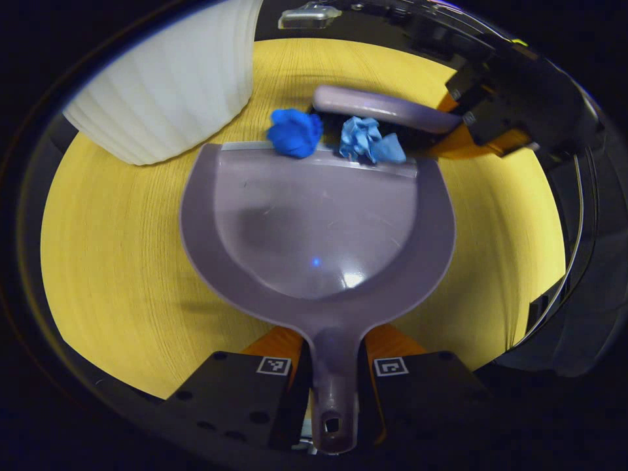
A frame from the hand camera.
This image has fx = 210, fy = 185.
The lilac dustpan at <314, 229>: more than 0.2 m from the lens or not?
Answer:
no
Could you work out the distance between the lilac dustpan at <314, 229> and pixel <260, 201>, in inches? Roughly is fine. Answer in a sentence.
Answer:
Taking depth into account, the lilac dustpan at <314, 229> and pixel <260, 201> are 2 in apart.
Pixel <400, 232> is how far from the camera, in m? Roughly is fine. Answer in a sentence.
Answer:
Pixel <400, 232> appears at a camera distance of 0.17 m.
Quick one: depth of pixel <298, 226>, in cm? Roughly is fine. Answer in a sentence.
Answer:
In camera coordinates, pixel <298, 226> has a depth of 17 cm.
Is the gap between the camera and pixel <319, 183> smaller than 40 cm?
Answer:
yes
